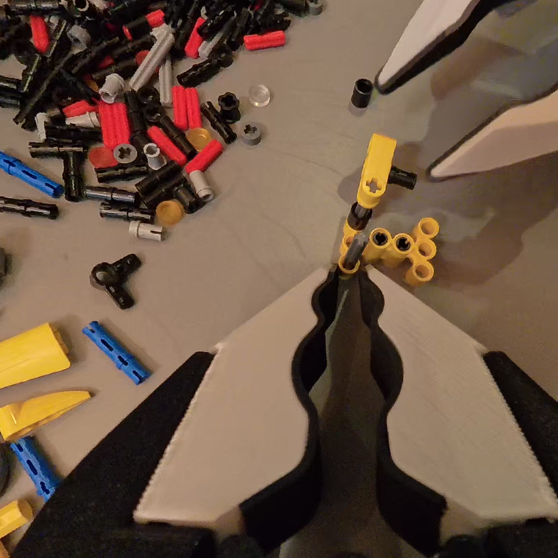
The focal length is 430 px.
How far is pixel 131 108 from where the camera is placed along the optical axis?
16.6 cm

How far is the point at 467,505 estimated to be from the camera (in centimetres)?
5.9

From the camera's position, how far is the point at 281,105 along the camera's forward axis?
17.6 centimetres

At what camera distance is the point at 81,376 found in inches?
5.65

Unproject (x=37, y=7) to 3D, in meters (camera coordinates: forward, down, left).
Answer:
(0.173, -0.091, 0.078)

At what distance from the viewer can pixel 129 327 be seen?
0.487 feet

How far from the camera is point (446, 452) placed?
0.067 metres

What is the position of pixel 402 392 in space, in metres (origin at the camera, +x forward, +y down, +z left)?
(0.081, 0.023, -0.025)

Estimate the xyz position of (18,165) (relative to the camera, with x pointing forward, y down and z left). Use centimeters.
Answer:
(15.8, -3.5, 8.0)

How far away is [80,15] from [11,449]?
5.71 inches

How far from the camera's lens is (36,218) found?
15.9cm

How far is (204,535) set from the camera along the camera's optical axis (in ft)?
0.202

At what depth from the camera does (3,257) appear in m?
0.151
